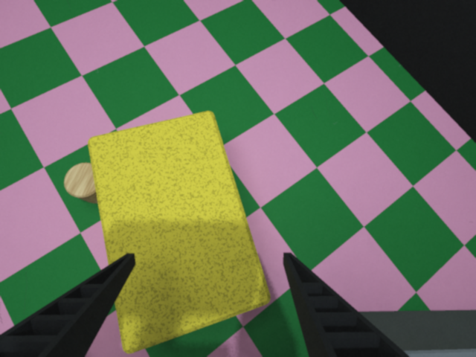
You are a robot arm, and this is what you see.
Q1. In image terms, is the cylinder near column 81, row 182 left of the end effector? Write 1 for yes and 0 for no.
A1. 1

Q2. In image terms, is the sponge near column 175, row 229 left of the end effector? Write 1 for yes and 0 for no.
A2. 1

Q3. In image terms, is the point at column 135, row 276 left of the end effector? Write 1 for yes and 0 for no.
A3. 1

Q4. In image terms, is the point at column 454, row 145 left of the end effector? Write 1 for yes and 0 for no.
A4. 0

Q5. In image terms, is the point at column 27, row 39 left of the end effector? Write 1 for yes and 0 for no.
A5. 1

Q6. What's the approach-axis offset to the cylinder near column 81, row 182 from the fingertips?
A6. 0.054 m

